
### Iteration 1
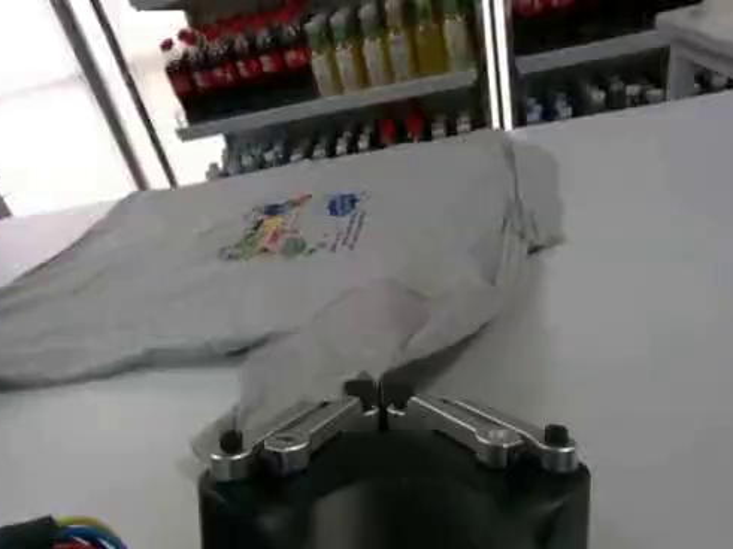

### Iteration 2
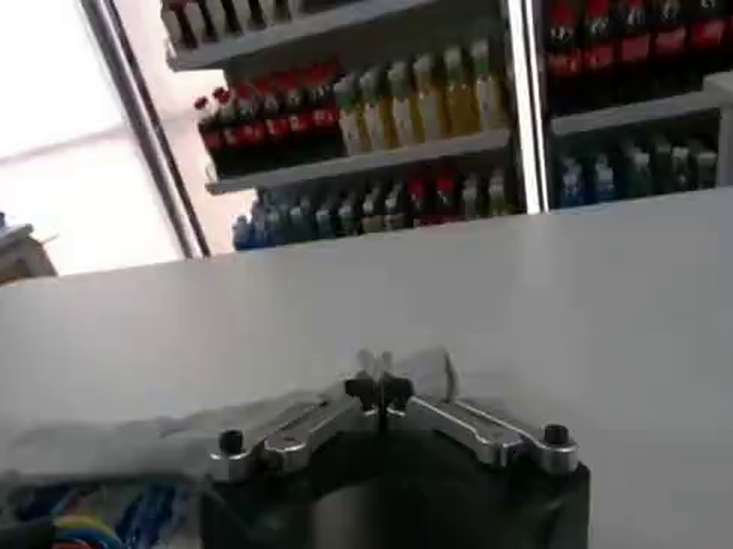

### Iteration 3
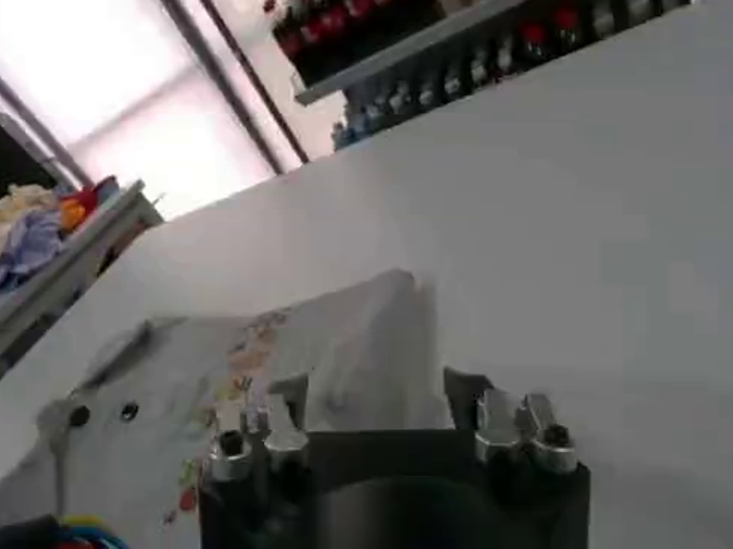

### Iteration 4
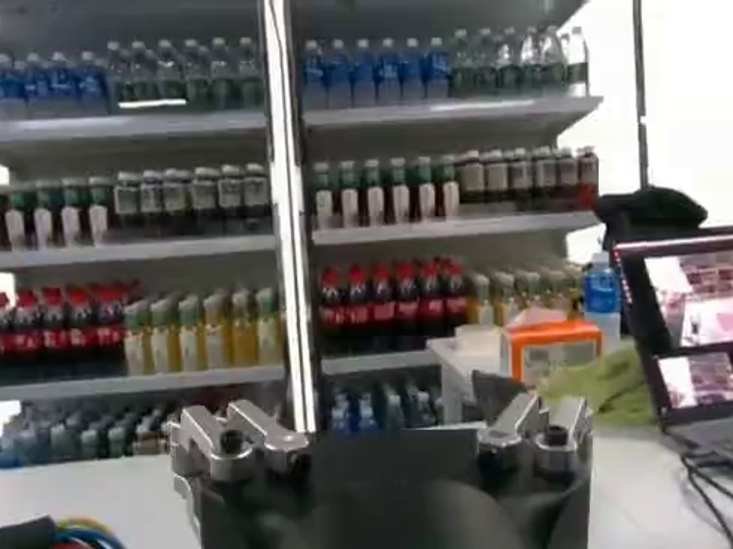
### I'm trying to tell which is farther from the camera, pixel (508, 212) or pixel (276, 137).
pixel (508, 212)

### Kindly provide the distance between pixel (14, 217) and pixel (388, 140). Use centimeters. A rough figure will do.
108 cm

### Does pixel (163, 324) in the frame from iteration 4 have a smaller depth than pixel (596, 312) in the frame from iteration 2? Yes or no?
no

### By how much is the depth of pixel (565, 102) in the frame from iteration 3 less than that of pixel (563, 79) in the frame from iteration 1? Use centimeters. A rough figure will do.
105 cm

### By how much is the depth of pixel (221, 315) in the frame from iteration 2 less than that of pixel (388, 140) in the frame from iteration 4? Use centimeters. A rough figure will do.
104 cm

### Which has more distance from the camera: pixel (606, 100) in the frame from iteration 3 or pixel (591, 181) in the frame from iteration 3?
pixel (606, 100) in the frame from iteration 3

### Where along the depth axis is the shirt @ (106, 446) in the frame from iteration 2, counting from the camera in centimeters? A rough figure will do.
34 cm

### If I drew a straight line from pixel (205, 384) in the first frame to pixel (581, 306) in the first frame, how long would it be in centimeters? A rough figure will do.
26 cm

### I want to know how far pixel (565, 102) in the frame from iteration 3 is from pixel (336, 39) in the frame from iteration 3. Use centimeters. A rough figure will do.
105 cm

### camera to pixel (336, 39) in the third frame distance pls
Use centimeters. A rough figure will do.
129 cm

